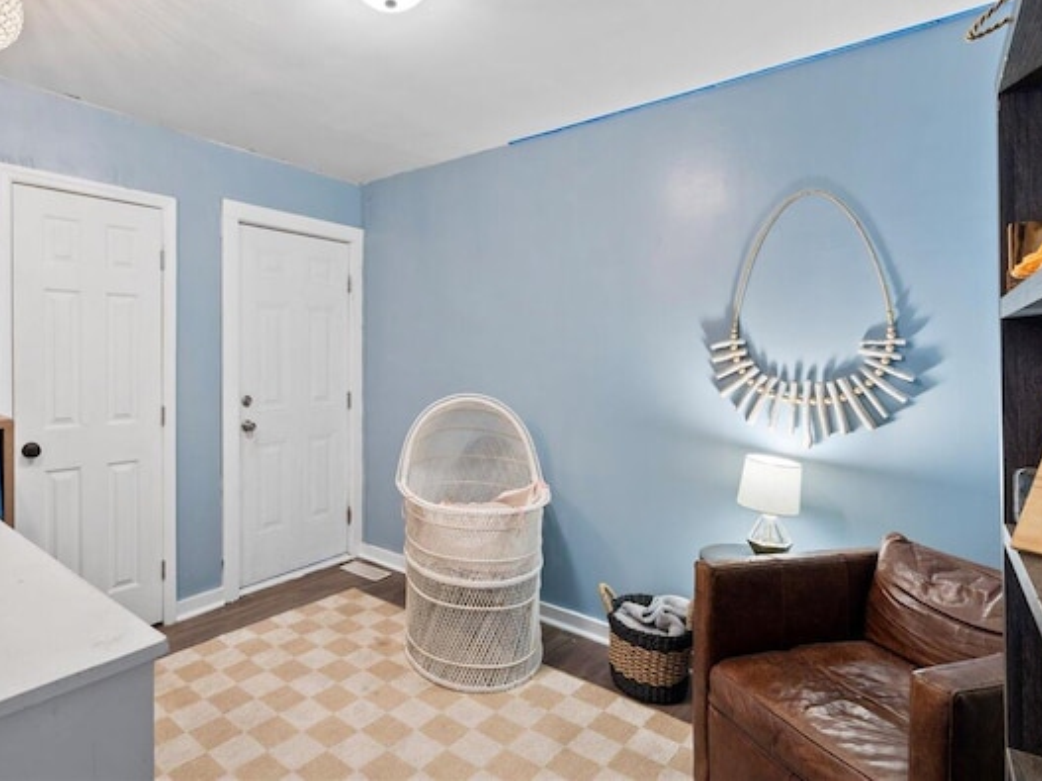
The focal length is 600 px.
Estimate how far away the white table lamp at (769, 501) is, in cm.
204.3
